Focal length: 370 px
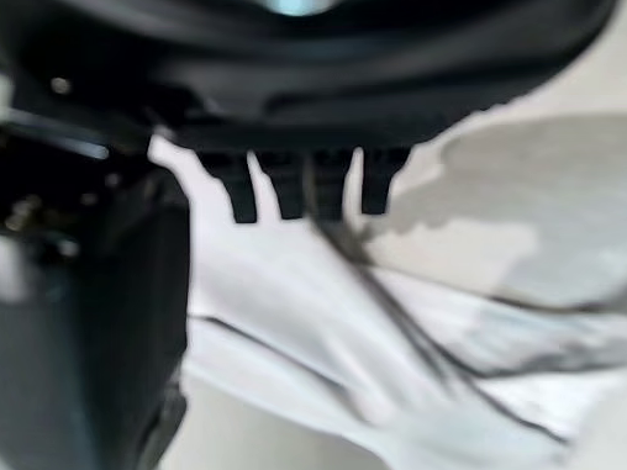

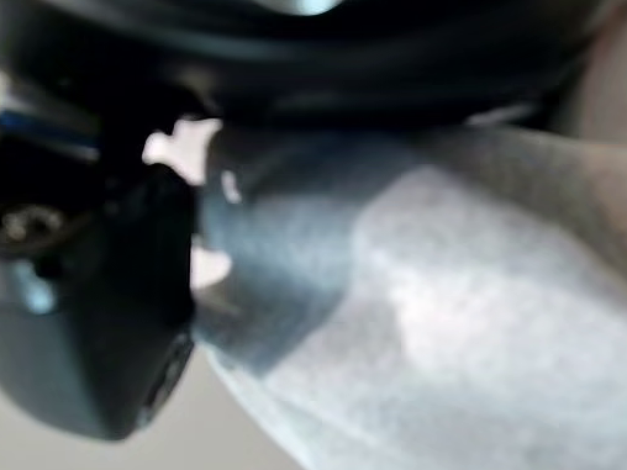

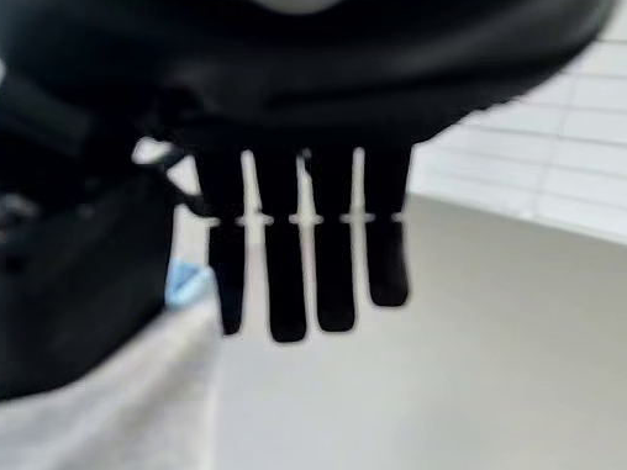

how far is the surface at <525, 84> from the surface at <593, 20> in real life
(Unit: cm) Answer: ~1.2 centimeters
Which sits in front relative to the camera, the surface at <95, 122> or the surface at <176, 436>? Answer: the surface at <95, 122>
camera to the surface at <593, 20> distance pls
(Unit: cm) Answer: ~5.6 centimeters
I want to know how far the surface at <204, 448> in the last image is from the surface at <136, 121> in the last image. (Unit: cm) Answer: ~8.0 centimeters
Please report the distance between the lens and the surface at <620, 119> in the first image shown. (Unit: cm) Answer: ~15.1 centimeters
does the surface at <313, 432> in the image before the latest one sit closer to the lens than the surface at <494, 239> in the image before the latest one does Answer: no
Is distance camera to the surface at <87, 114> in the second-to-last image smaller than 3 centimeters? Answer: no
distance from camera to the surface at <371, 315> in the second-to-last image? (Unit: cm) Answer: ~7.1 centimeters
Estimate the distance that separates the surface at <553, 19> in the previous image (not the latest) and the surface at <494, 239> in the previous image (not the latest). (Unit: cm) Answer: ~3.5 centimeters
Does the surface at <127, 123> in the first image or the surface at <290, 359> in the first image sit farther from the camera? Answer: the surface at <290, 359> in the first image
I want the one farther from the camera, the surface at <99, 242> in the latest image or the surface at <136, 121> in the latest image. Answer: the surface at <99, 242> in the latest image
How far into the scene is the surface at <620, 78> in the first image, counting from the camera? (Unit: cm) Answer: ~15.6 centimeters
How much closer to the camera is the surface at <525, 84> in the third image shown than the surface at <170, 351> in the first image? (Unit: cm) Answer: 2.5 centimeters
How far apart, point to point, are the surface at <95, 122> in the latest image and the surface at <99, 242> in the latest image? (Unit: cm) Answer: ~3.8 centimeters
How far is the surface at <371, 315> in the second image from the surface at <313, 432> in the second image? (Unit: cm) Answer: ~3.7 centimeters
